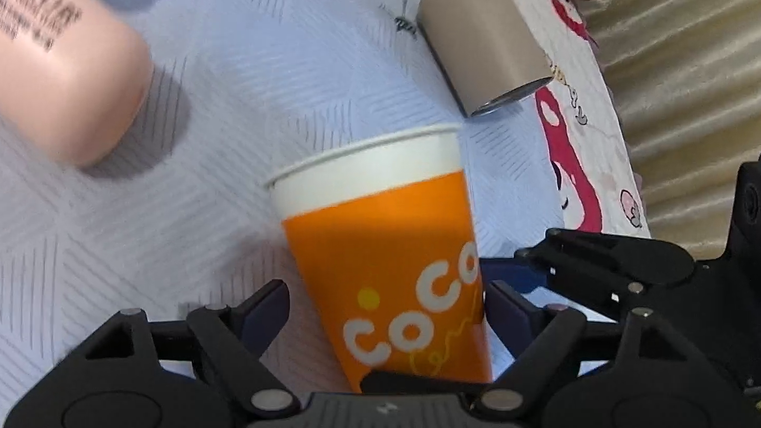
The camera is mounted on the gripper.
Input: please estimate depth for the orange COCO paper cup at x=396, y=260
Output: about 13.0cm
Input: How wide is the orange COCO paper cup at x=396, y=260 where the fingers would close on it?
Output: about 6.7cm
